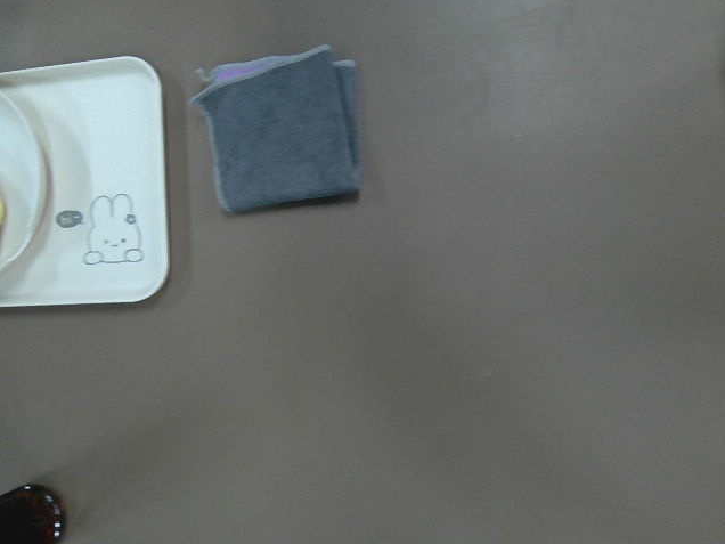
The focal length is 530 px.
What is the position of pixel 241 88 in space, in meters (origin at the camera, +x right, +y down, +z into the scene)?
(-0.105, -0.159, 0.458)

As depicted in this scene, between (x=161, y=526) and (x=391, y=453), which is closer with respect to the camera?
(x=391, y=453)

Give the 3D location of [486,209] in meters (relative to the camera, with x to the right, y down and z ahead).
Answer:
(0.100, -0.051, 0.427)

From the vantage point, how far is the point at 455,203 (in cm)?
43.2

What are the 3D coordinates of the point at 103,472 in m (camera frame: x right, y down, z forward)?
(-0.236, 0.182, 0.480)

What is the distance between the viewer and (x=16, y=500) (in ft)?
1.554

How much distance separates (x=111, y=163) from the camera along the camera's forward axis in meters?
0.486

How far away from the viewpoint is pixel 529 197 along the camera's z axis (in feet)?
1.383

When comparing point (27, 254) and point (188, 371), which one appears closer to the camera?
point (188, 371)

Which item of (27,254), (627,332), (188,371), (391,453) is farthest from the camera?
(27,254)

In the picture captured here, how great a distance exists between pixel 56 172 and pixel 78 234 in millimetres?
64

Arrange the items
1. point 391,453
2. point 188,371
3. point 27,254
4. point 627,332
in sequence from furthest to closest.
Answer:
point 27,254, point 188,371, point 391,453, point 627,332

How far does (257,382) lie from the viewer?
17.98 inches

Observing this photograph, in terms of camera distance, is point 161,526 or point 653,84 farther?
point 161,526

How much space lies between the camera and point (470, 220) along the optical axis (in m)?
0.429

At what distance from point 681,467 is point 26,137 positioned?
0.627 m

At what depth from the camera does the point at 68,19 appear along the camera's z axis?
50.1cm

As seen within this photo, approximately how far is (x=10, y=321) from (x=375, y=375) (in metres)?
0.353

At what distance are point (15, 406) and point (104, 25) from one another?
369 mm

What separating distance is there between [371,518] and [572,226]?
0.288 meters

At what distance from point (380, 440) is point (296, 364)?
9.4 centimetres

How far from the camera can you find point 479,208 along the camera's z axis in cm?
42.8

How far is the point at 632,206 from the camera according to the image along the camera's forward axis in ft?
1.339
